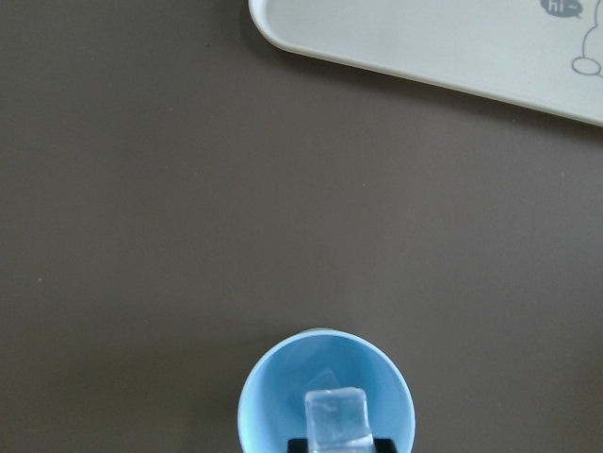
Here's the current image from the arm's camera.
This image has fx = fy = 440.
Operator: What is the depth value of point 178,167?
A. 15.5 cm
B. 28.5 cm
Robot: B
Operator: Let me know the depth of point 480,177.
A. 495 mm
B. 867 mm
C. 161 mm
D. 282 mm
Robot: D
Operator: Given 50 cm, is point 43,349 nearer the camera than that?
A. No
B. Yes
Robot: B
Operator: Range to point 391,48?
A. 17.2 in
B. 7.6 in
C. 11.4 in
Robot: C
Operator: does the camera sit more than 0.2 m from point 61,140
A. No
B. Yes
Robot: B
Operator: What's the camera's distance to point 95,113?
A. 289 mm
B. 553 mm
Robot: A
